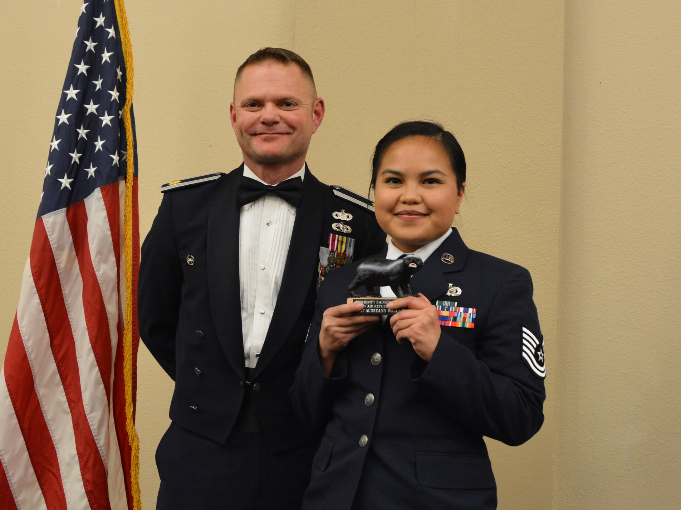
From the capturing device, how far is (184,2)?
273 centimetres

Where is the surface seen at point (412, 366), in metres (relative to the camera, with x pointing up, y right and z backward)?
(-0.23, 0.15, -1.35)

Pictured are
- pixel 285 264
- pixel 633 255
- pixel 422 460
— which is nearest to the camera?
pixel 422 460

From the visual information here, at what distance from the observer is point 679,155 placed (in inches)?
85.9

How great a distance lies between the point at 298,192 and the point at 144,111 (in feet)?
4.06

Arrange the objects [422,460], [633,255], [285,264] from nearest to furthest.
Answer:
1. [422,460]
2. [285,264]
3. [633,255]

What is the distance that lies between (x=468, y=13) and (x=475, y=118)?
392 mm

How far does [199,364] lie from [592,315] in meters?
1.37

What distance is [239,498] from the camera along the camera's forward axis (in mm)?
1706

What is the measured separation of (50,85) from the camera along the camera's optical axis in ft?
9.04

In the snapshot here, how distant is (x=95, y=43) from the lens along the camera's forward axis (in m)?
2.14

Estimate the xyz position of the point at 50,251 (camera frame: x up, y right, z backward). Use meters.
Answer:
(0.01, -0.88, -2.02)

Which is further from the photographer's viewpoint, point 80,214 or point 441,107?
point 441,107

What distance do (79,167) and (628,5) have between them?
1920mm

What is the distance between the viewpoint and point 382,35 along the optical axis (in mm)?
2509

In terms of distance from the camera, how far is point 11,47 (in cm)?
273

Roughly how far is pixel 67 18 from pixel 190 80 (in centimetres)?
58

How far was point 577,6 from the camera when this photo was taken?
2.38 m

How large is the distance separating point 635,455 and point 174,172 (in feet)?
6.72

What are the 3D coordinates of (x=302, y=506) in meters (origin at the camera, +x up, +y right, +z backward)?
(-0.57, -0.09, -1.48)

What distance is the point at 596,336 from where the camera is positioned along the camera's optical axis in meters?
2.30

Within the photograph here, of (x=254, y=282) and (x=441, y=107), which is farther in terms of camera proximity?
(x=441, y=107)
